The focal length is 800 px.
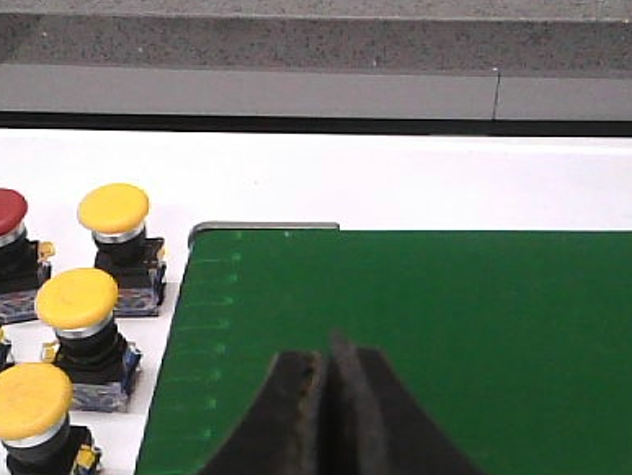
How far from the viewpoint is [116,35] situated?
22.29 inches

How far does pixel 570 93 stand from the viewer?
0.579 m

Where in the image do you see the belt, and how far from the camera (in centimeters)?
(536, 353), 35.4 centimeters

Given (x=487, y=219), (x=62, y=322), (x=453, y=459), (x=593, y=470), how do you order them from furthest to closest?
(x=487, y=219) > (x=62, y=322) > (x=593, y=470) > (x=453, y=459)

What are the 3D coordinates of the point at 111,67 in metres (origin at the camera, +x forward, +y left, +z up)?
(0.588, 0.150, 0.125)

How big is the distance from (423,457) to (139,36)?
1.727 feet

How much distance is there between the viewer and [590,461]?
0.312 m

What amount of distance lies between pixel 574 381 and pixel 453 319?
0.059 m

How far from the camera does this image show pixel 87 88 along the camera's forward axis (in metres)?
0.605

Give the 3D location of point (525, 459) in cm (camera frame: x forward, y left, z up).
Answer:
(31.4, -8.1, -8.6)

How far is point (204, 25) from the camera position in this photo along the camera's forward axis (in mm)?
553

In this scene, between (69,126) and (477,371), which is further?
(69,126)

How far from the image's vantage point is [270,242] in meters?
0.415

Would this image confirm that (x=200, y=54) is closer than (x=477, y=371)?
No

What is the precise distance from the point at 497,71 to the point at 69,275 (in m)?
0.332

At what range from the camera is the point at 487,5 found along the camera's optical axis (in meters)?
0.548

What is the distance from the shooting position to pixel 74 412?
1.387 ft

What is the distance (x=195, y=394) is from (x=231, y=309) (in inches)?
1.96
